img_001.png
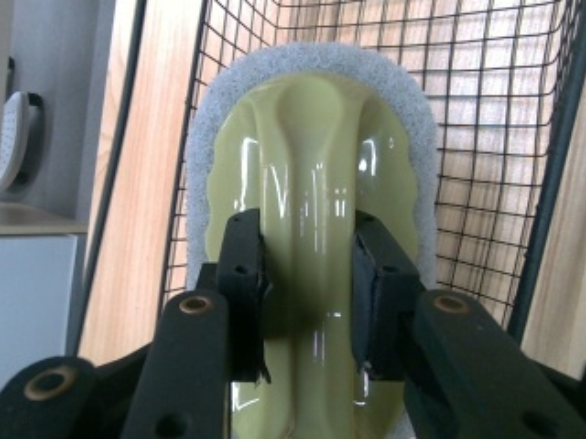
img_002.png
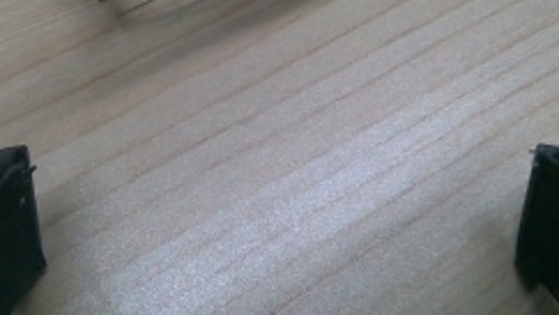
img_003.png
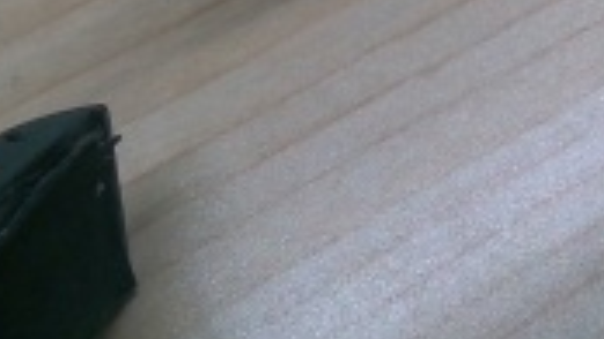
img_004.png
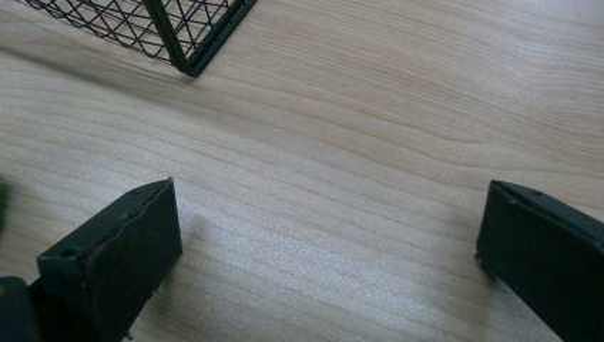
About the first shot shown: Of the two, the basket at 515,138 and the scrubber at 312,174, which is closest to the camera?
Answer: scrubber
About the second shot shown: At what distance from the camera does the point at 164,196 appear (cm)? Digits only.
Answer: 10.2
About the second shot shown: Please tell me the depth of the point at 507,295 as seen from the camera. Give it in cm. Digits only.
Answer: 10.1
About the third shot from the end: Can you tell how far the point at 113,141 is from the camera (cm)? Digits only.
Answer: 10.6
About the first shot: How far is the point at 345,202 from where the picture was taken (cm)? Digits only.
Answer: 9.0
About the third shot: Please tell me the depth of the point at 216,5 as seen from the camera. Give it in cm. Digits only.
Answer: 11.8
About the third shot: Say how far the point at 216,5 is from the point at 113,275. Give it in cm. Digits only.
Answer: 4.6
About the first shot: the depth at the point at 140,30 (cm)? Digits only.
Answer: 32.4
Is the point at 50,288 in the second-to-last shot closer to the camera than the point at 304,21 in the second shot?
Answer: Yes.
